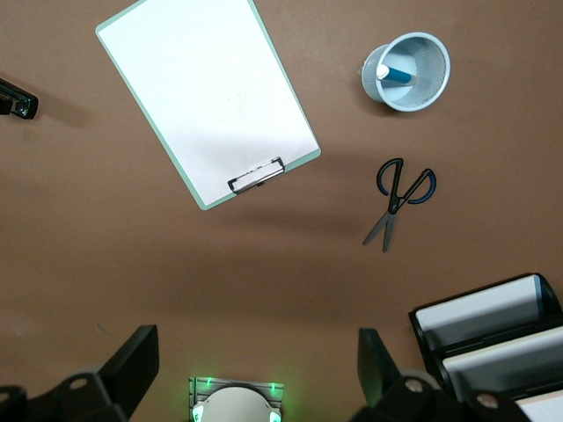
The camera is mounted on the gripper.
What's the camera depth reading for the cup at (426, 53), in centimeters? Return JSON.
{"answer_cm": 44.1}
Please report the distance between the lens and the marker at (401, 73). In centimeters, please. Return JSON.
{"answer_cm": 44.1}
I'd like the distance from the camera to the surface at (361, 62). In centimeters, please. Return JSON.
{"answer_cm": 49.8}
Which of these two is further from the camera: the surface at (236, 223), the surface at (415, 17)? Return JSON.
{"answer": "surface at (236, 223)"}
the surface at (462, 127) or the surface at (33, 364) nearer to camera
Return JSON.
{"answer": "surface at (462, 127)"}
